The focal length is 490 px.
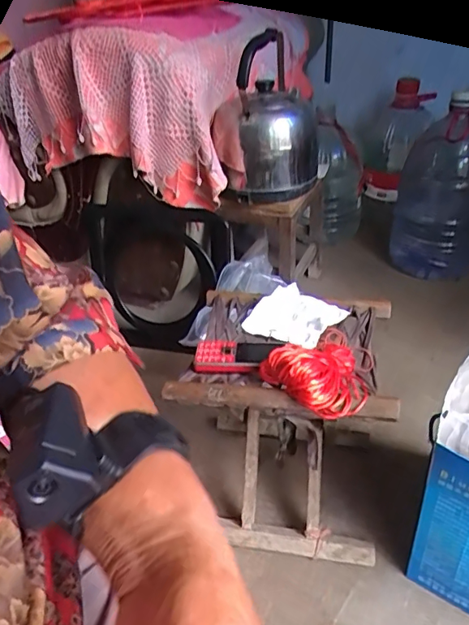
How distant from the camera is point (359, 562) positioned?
708 millimetres

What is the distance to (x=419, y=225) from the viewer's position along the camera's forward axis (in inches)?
53.02

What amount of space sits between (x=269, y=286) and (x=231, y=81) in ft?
1.395

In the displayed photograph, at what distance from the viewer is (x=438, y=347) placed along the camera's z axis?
1.175 m

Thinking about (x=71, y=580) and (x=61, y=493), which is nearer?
(x=61, y=493)

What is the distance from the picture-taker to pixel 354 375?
0.617m

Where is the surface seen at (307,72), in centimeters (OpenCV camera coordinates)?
(22.8, -74.3, 152.5)

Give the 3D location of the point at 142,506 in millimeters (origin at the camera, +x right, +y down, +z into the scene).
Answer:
(-42, 87, 222)

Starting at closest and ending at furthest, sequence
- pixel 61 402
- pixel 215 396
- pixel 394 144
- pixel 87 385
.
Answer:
pixel 61 402 < pixel 87 385 < pixel 215 396 < pixel 394 144

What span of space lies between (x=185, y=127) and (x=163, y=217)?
8.28 inches

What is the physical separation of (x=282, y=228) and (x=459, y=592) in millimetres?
751

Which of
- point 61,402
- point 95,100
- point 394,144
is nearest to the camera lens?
point 61,402

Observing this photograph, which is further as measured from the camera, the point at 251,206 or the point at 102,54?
the point at 251,206

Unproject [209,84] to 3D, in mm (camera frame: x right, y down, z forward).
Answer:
(-50, -463, 1001)

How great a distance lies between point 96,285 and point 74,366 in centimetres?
9.7

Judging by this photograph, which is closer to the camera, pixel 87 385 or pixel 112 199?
pixel 87 385

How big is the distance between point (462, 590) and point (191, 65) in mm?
949

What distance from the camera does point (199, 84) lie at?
91.6 centimetres

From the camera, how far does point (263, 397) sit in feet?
1.919

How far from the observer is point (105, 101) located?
0.991 m

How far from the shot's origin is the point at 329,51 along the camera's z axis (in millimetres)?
1377

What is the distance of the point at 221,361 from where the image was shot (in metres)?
0.631

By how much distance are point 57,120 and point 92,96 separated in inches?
4.78
